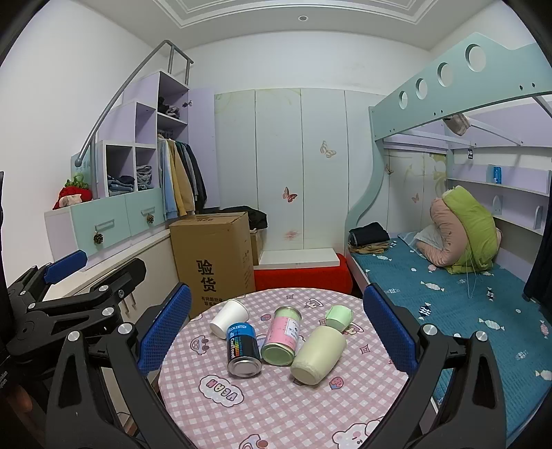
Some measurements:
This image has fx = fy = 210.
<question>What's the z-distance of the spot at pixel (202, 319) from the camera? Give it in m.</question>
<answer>0.528 meters</answer>
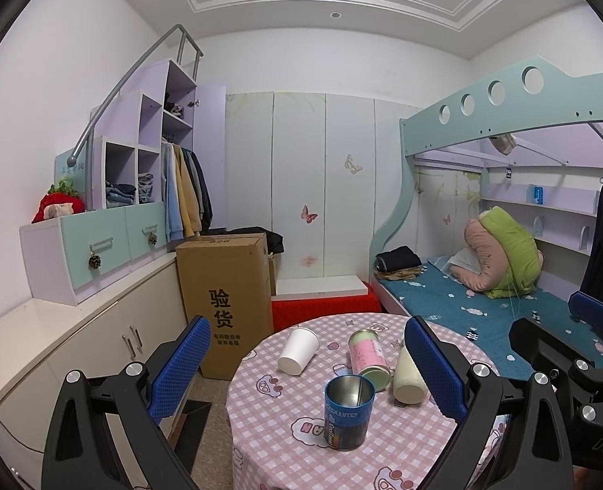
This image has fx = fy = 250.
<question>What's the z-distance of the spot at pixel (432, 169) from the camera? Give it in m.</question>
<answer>1.805 meters</answer>
